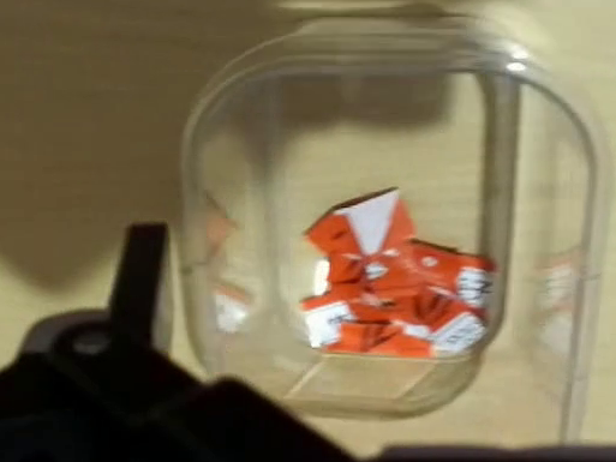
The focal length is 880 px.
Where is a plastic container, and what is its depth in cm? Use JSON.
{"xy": [396, 150], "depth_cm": 35.1}
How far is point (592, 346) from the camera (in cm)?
38.0
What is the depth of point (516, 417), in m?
0.40
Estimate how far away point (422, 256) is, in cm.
36.6
